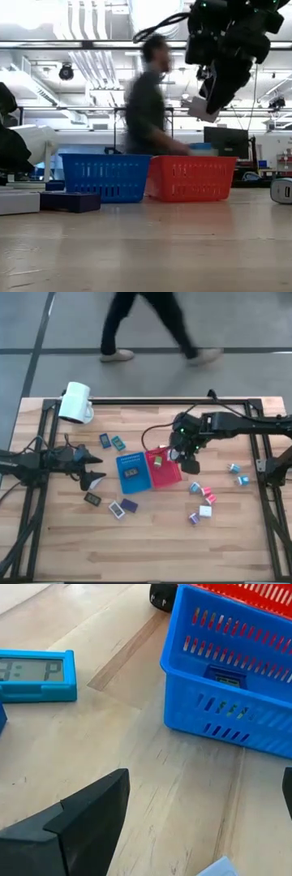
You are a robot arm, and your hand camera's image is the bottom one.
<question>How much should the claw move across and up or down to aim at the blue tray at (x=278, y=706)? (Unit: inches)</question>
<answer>Right: 1.7 inches; up: 0.8 inches.</answer>
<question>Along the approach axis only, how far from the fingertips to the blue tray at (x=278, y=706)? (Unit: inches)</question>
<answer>1.8 inches.</answer>
